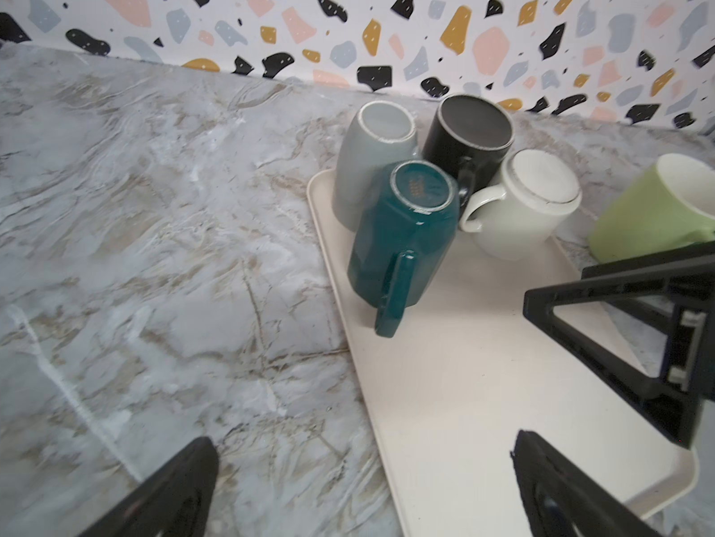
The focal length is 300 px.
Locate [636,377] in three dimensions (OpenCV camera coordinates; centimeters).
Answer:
(11.7, 4.3, 12.0)

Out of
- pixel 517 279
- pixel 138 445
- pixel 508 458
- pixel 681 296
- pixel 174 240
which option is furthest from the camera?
pixel 517 279

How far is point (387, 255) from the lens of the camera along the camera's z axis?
227 millimetres

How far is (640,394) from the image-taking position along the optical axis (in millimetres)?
117

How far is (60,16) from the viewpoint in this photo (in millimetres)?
399

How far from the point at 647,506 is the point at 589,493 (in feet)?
0.92

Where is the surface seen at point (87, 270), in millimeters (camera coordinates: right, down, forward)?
(-236, 2, 272)

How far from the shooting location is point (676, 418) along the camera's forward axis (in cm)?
10.6

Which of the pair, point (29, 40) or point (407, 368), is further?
point (29, 40)

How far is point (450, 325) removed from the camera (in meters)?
0.28

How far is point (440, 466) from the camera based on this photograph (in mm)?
226

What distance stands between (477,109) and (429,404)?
262mm

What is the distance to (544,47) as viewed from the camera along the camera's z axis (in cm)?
45.4

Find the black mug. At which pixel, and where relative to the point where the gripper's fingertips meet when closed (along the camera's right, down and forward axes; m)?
(468, 135), offset (0.097, -0.166, 0.179)

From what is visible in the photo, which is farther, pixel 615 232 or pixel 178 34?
pixel 178 34

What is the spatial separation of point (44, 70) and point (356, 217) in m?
0.43

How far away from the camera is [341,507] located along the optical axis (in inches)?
8.17

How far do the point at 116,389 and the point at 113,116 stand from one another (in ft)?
1.00
